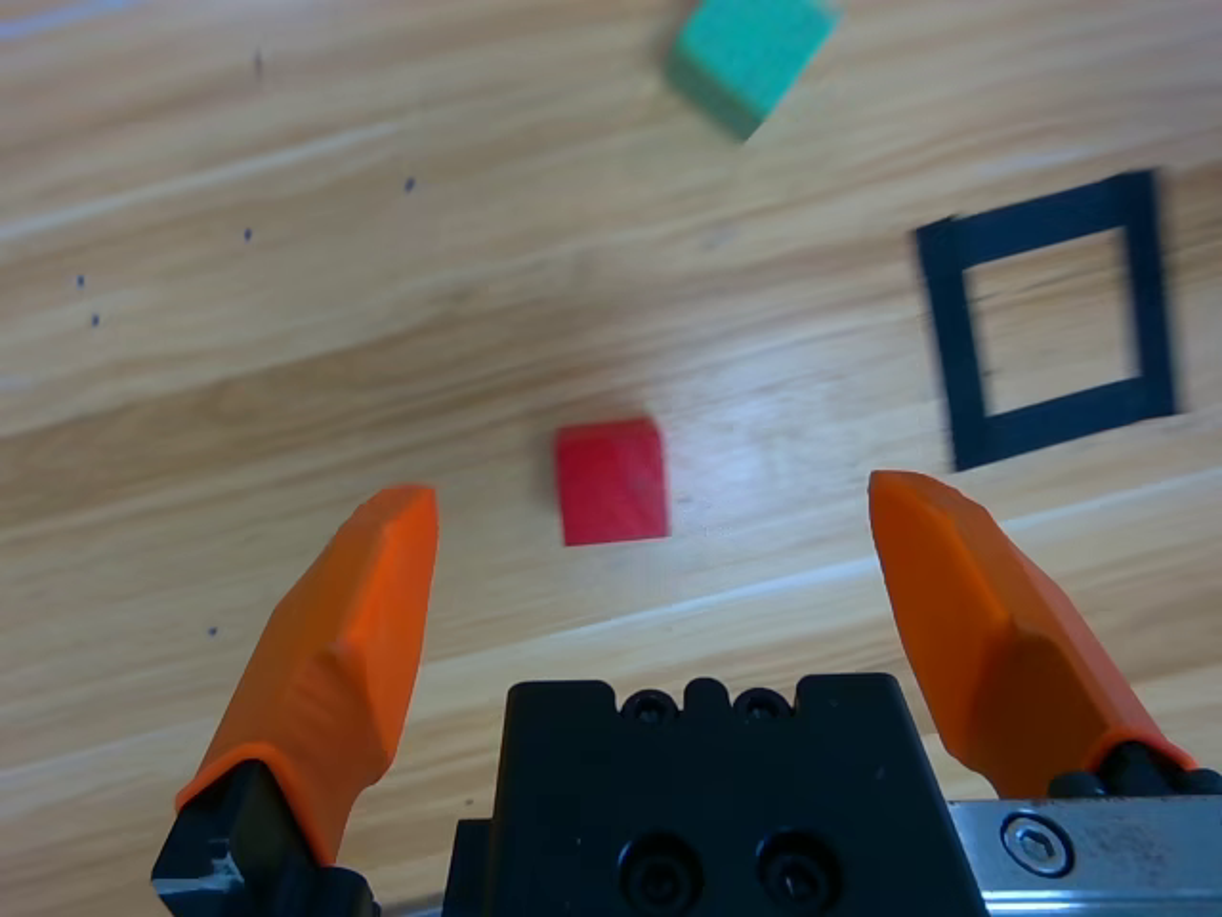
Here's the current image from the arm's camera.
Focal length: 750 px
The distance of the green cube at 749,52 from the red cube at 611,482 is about 0.154 m.
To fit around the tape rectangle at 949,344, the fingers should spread 0.099 m.
